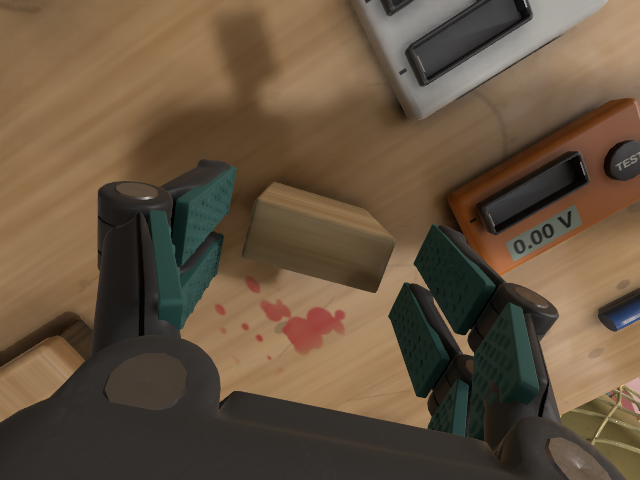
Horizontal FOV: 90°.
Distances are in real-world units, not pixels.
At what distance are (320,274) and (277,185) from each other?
0.07 m

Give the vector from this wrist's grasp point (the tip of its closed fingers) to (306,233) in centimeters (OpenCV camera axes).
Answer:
(-0.6, -1.1, -0.1)

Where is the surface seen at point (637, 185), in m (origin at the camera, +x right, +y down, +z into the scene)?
(0.182, -0.031, 0.183)

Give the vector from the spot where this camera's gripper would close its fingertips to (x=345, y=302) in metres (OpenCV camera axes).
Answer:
(0.017, 0.033, 0.086)

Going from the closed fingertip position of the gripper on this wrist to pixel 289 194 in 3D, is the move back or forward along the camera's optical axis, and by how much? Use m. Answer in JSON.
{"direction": "forward", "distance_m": 0.029}

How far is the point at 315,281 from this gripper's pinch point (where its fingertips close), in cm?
8.2

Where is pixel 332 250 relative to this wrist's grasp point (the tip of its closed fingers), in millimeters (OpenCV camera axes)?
(5, -4, 1)

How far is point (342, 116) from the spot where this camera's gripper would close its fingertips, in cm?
9.6

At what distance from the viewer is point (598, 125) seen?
0.568ft

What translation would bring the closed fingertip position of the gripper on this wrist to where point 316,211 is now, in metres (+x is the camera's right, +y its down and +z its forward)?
(-0.002, -0.021, 0.006)

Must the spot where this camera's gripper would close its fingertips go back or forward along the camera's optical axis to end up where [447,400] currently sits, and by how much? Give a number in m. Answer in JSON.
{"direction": "back", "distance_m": 0.034}

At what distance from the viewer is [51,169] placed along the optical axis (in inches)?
7.17

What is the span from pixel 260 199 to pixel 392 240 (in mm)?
56

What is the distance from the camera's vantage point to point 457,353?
0.11 m

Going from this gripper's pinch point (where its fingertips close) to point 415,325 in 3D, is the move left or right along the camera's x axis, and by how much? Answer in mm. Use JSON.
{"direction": "right", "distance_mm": 37}

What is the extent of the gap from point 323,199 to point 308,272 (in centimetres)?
5.9

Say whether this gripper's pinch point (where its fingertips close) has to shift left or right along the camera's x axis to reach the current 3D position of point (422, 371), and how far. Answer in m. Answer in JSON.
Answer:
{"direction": "right", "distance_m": 0.036}

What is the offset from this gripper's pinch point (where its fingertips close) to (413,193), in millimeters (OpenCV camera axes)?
(57, -37, 68)

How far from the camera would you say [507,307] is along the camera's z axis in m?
0.09

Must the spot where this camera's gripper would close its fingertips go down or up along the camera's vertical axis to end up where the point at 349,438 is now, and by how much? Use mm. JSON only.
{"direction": "down", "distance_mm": 16}
